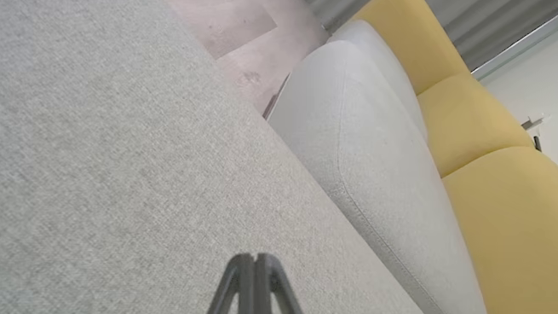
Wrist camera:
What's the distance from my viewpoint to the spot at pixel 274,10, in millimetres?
approx. 2418 millimetres
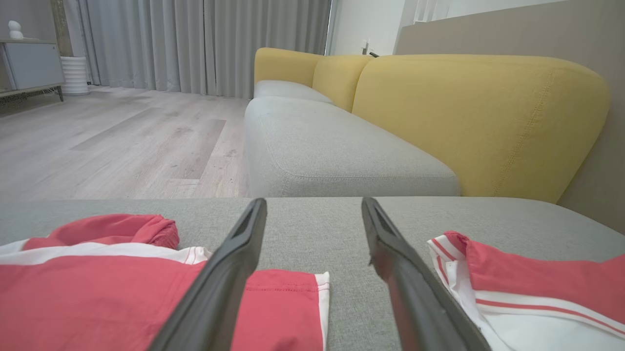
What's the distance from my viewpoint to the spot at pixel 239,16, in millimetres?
approx. 2826 millimetres
